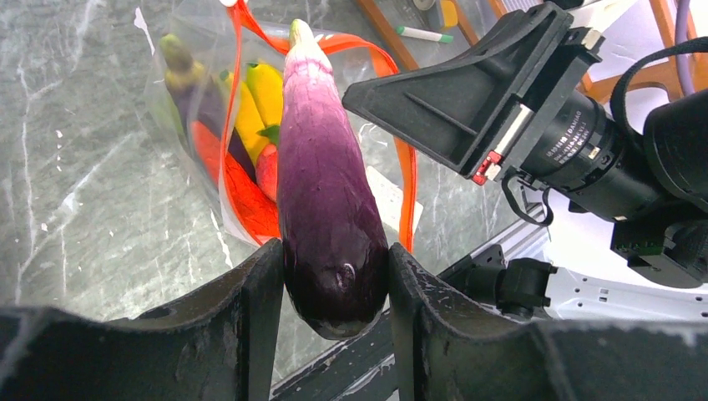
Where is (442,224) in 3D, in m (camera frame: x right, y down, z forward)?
(0.148, 0.036, 0.602)

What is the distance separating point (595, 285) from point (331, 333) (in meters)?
0.473

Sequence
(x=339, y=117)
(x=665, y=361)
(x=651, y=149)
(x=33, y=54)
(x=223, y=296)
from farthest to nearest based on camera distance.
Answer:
(x=33, y=54), (x=651, y=149), (x=339, y=117), (x=223, y=296), (x=665, y=361)

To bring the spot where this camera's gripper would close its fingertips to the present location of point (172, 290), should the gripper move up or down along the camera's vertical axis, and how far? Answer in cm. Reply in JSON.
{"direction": "down", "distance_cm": 7.1}

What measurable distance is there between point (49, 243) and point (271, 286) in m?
0.306

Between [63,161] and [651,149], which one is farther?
[63,161]

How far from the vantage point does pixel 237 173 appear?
0.296 metres

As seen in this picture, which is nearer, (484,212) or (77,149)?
(77,149)

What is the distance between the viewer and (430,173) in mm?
591

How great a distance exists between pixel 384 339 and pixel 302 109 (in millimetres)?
427

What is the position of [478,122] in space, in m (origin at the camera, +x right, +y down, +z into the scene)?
(0.073, -0.046, 0.207)

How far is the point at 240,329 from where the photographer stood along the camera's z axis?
0.085 m

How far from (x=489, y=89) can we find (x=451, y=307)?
0.166 meters

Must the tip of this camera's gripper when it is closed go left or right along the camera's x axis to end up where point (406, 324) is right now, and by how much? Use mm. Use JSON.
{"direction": "right", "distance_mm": 21}

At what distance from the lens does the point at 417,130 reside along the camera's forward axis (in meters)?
0.214

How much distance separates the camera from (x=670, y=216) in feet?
0.738

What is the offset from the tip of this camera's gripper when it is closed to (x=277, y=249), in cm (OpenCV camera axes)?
(-2.1, -0.1, -2.0)

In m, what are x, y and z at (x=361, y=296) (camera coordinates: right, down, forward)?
(0.003, 0.031, 0.119)

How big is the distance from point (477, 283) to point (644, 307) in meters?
0.219

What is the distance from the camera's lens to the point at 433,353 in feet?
0.218

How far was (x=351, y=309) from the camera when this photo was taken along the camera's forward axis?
118 millimetres

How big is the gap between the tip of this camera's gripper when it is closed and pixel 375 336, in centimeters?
39.9

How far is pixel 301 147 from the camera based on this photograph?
0.155 meters

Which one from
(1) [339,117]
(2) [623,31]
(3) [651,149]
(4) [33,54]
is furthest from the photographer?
(2) [623,31]

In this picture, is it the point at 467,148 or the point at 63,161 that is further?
the point at 63,161

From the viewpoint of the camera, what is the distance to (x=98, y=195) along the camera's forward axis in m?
0.331
